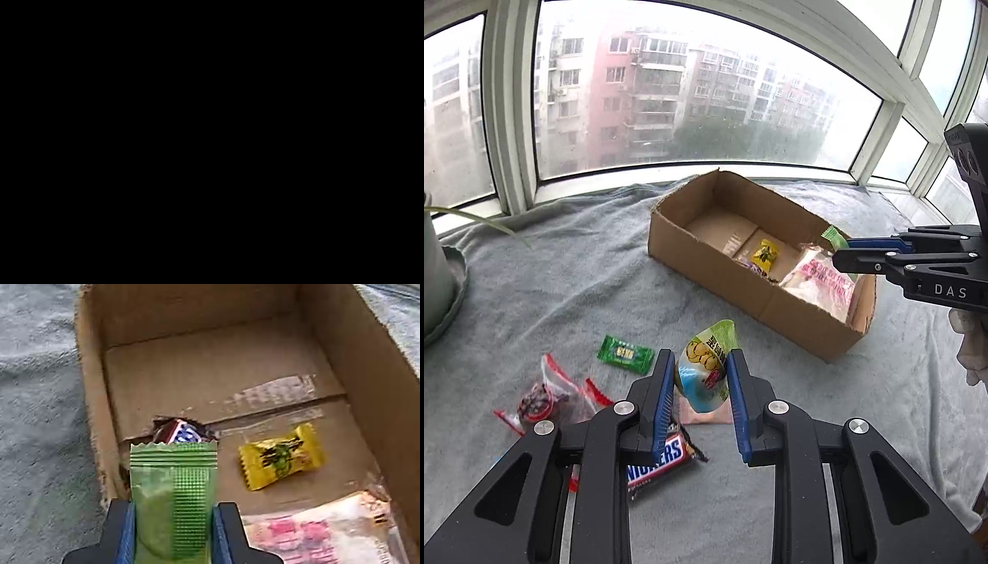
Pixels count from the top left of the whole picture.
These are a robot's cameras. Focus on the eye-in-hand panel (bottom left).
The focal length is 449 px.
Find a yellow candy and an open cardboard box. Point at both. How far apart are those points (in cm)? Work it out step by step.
Yellow candy: pixel (279, 455), depth: about 25.3 cm
Open cardboard box: pixel (413, 407), depth: about 22.3 cm
Difference across the image: about 7.7 cm
Depth difference = 25.3 - 22.3 = 3.0 cm
Distance = sqrt(difference across the image^2 + depth difference^2) = sqrt(7.7^2 + 3.0^2) = 8.3 cm
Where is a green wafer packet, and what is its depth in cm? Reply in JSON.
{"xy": [173, 524], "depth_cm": 11.7}
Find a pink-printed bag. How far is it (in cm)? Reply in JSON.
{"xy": [333, 560], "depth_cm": 18.5}
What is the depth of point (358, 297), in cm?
25.7
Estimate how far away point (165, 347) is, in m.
0.310
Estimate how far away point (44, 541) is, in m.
0.239
